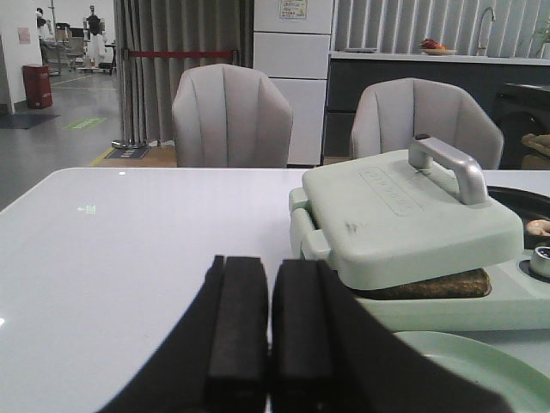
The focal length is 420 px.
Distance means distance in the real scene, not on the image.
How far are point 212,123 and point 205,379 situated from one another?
1.700 meters

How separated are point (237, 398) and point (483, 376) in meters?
0.361

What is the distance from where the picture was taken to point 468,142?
136.0 centimetres

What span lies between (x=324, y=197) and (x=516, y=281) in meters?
0.204

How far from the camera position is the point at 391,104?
140.7 centimetres

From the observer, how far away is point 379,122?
4.566 feet

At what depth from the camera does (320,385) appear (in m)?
0.075

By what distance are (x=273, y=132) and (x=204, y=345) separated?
65.96 inches

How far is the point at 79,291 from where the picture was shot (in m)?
0.464

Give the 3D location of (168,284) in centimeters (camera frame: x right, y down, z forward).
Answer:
(-12.3, 11.1, 48.4)

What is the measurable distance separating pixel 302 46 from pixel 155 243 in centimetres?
289.4

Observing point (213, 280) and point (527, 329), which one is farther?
point (527, 329)

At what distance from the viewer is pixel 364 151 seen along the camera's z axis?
1334 mm

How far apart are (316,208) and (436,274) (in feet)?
0.505

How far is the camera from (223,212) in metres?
0.686

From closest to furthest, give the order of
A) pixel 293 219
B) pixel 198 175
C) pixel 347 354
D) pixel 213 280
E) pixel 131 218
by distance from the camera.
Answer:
pixel 347 354
pixel 213 280
pixel 293 219
pixel 131 218
pixel 198 175

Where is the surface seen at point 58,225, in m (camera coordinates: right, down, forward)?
(-0.315, 0.056, 0.615)

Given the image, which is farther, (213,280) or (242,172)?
(242,172)

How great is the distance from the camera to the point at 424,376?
2.58 inches

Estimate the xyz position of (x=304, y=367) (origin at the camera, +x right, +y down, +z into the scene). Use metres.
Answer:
(0.005, 0.033, 0.077)

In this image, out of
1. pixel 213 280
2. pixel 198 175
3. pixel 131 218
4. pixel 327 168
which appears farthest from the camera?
pixel 198 175

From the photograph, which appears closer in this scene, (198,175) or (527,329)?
(527,329)

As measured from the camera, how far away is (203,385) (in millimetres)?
66
